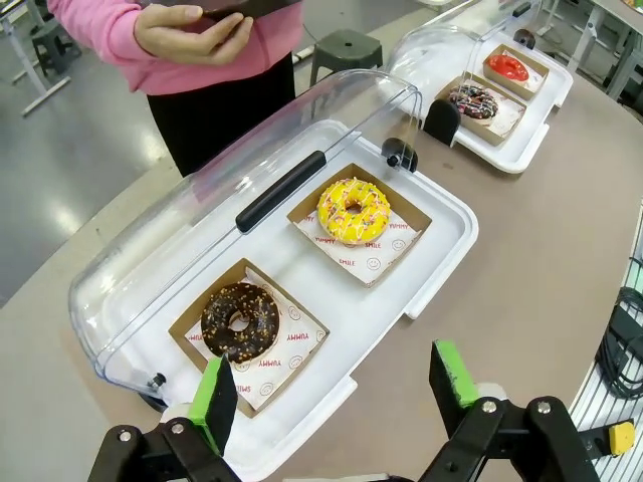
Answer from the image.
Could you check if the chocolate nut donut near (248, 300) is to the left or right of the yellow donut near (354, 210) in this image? left
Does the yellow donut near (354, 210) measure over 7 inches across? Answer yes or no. no
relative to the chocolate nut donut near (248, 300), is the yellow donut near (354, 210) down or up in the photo up
